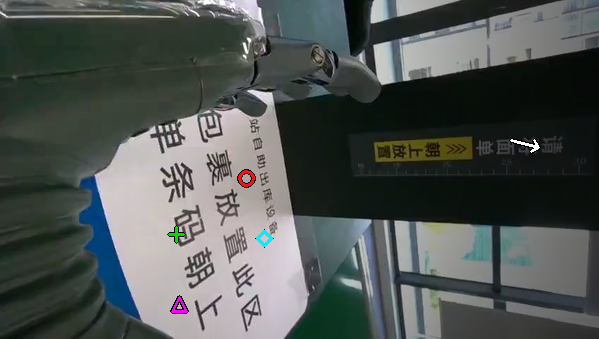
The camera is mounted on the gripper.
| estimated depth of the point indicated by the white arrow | 0.239m. |
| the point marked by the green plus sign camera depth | 0.230m. |
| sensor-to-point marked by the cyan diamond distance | 0.332m. |
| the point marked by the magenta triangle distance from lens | 0.229m. |
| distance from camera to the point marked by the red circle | 0.308m. |
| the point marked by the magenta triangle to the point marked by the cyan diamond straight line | 0.118m. |
